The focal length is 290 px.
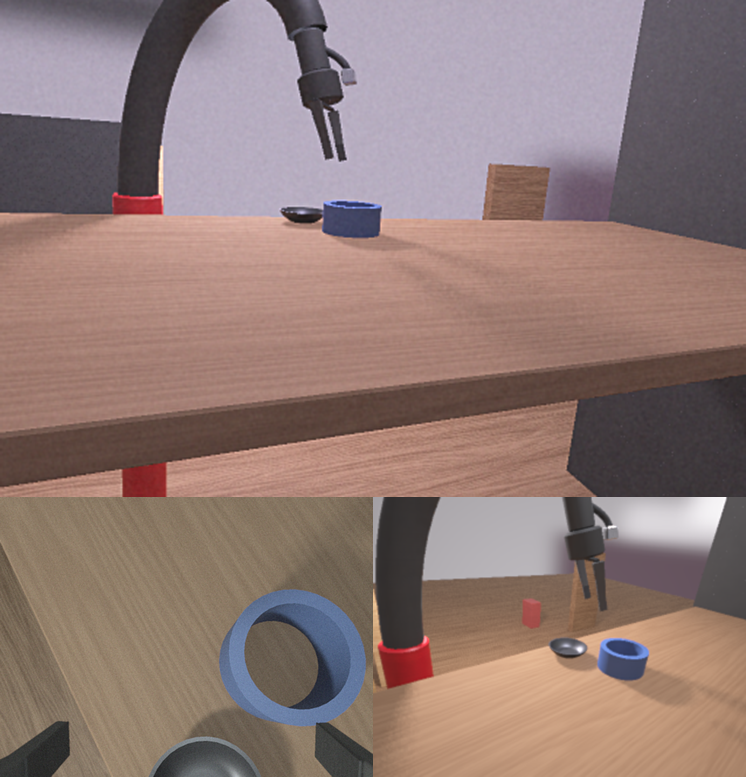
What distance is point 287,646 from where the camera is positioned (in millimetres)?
254

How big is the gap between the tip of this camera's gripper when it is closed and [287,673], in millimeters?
151

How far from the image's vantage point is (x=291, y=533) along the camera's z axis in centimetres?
27.9

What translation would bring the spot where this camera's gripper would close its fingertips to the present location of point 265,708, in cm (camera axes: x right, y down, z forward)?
(5.1, 0.4, 7.1)

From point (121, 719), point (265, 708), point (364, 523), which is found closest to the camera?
point (265, 708)

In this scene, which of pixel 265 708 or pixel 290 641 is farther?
pixel 290 641

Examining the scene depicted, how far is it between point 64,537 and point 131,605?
9.3 centimetres

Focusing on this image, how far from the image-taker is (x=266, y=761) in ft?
0.763

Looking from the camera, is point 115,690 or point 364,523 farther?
point 364,523

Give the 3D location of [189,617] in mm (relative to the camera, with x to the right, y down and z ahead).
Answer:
(3, -17, 257)

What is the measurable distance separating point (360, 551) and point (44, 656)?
0.945m

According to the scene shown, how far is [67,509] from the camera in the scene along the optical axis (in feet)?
0.908

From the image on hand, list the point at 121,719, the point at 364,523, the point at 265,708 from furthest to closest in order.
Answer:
1. the point at 364,523
2. the point at 121,719
3. the point at 265,708

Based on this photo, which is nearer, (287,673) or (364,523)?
(287,673)

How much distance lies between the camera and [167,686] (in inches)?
9.57

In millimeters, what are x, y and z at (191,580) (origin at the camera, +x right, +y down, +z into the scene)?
(5, -52, 265)

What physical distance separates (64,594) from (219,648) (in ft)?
0.481

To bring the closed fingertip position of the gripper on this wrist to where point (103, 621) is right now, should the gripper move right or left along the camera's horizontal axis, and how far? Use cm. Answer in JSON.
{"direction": "left", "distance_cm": 7.5}

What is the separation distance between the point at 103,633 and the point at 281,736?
174mm

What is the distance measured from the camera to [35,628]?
97.7cm

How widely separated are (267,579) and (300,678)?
9.5 cm

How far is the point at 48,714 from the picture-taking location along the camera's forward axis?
3.010ft

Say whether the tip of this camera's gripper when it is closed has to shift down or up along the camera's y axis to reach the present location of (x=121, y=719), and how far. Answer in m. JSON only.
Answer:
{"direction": "down", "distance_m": 0.024}

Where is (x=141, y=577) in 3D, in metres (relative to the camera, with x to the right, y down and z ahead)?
(-0.041, -0.055, 0.264)

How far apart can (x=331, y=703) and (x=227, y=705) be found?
0.079m

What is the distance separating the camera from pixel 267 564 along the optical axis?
0.271 metres

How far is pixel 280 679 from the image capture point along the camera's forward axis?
0.812ft
